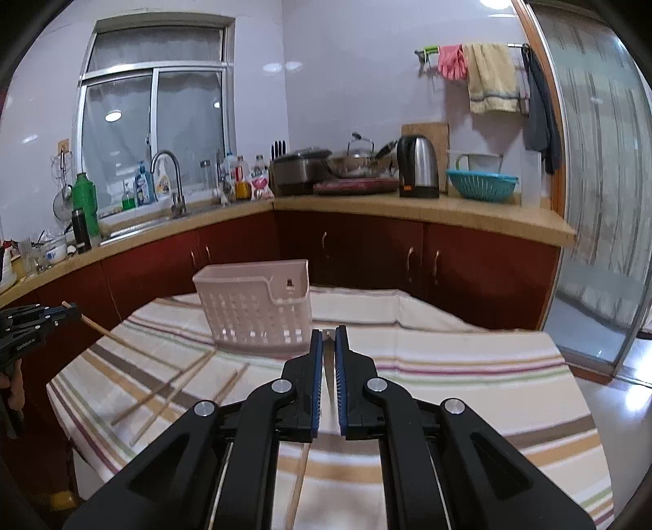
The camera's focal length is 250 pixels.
Point 256,77 is at a depth of 135.1 centimeters.
Comparing point 207,152 with point 442,100, the object at greater depth is point 207,152.
Point 376,138 has a depth from the camera of 122.0 centimeters.
Point 374,280 sits 82.1 centimeters from the camera.
Point 317,358 appears at a camera distance of 10.0 centimeters.
The estimated depth of point 501,156 from the camera is 80.5 centimeters.
The distance separating point 376,138 and point 442,100 is roughly 44.6 centimeters.
